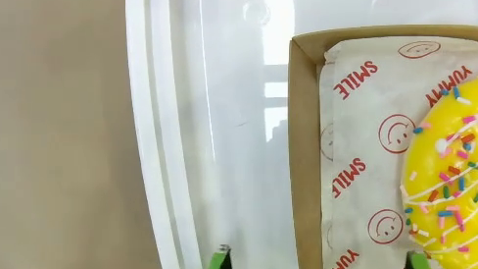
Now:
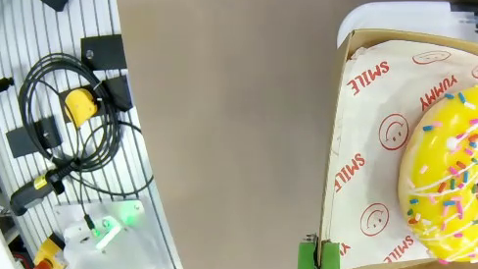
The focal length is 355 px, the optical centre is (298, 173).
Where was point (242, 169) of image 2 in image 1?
[25, 268]
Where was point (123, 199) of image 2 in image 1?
out of view
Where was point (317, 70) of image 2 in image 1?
[114, 75]
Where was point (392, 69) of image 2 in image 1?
moved
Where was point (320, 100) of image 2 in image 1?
[123, 146]
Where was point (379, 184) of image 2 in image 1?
moved
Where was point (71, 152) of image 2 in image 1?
out of view
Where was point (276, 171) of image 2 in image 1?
out of view
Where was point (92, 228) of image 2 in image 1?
out of view
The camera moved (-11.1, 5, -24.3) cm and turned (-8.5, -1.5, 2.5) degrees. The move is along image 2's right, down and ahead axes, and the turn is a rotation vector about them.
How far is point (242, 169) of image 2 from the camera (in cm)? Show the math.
Match in image 1: (25, 268)
Lens distortion: too large to triangulate
Depth by eye ≈ 44.4 cm
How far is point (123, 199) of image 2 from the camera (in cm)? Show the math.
Match in image 1: out of view, so can't triangulate
Depth by eye ≈ 62.8 cm
